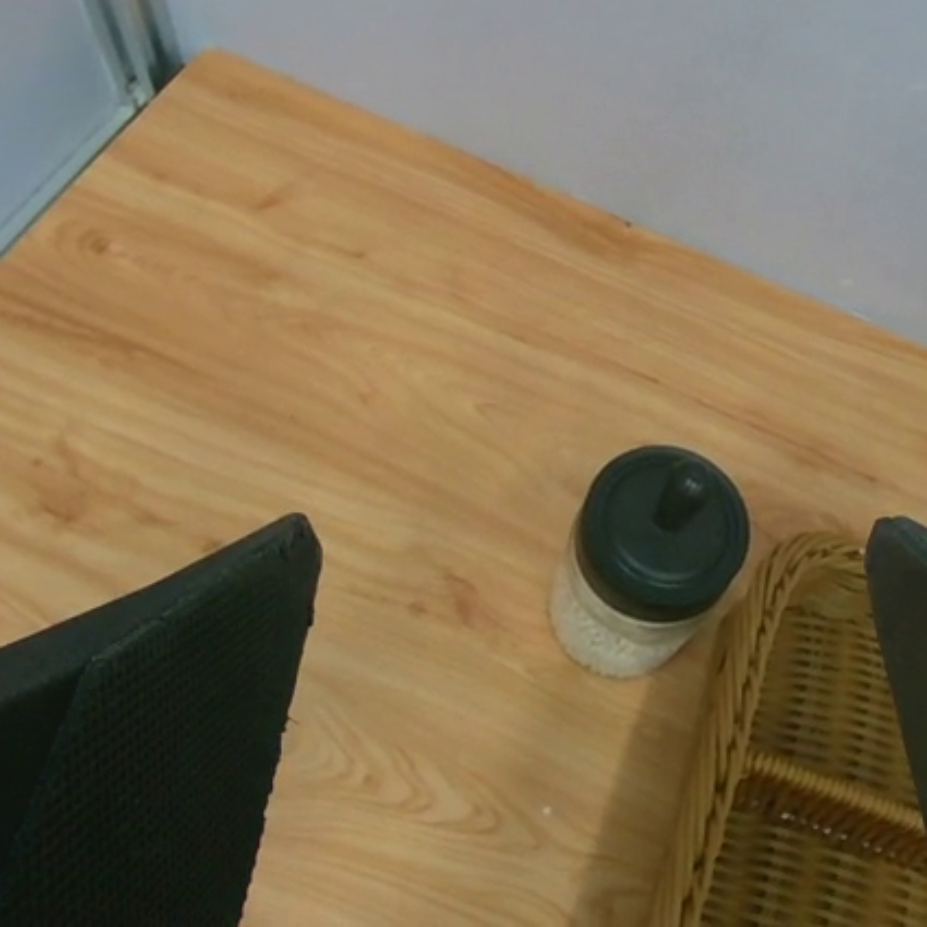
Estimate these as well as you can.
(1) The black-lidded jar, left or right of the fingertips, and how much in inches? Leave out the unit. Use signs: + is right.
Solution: 0.7
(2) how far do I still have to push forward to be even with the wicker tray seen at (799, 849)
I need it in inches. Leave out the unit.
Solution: 1.2
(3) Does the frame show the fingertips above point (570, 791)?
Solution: Yes.
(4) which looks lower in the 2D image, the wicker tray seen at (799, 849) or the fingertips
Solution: The wicker tray seen at (799, 849).
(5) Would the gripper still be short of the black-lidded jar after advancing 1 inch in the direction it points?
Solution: Yes.
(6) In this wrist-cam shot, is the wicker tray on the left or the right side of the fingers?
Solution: right
